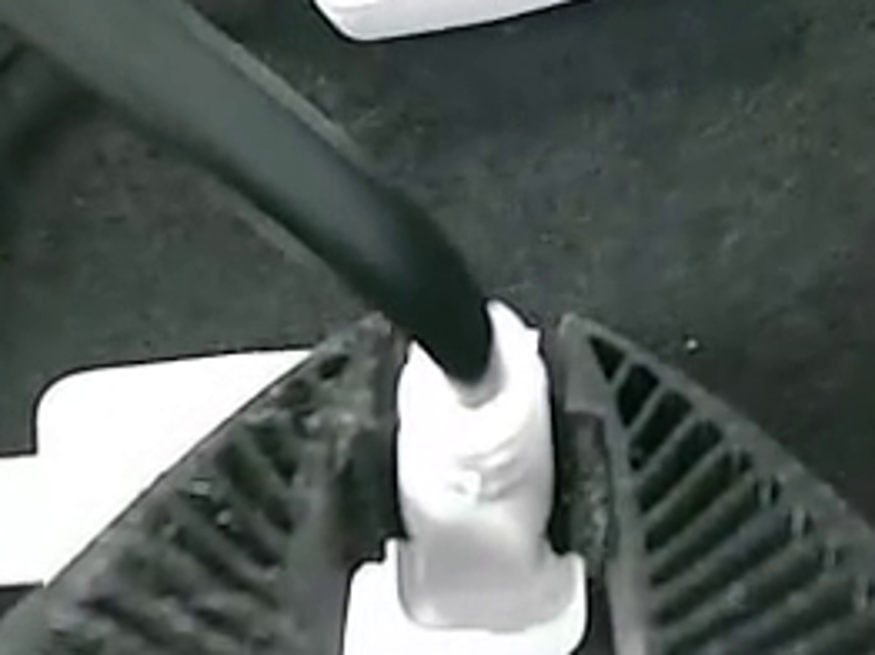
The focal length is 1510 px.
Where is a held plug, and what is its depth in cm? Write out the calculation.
Location: (462, 522)
Edges: (399, 486), (554, 458)
Apparent size = √((554 − 399)² + (486 − 458)²) = 158 px
Real size ≈ 1.2 cm
Depth = focal length × real size ÷ apparent size = 1510 × 1.2 ÷ 158 = 11.5 cm
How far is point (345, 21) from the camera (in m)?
0.151
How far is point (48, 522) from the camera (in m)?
0.138
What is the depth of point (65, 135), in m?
0.158
